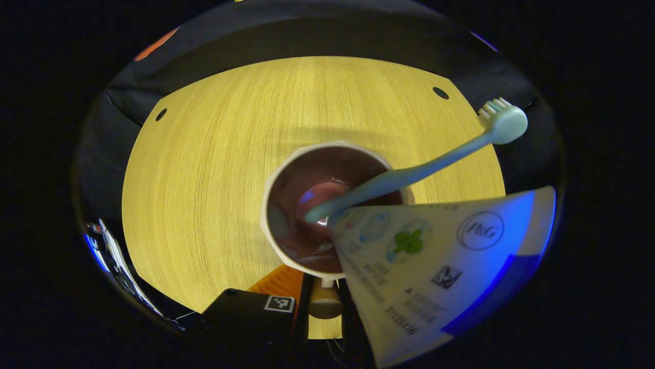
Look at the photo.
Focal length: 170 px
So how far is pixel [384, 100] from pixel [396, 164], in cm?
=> About 16 centimetres apart.
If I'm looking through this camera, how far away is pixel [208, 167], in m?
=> Maybe 0.22 metres.
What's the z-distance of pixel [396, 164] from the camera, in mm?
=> Close to 235 millimetres.
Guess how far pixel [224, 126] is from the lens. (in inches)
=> It's roughly 9 inches from the lens.
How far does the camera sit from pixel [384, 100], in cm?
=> Maybe 26 centimetres.
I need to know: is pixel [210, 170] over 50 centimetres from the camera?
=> No
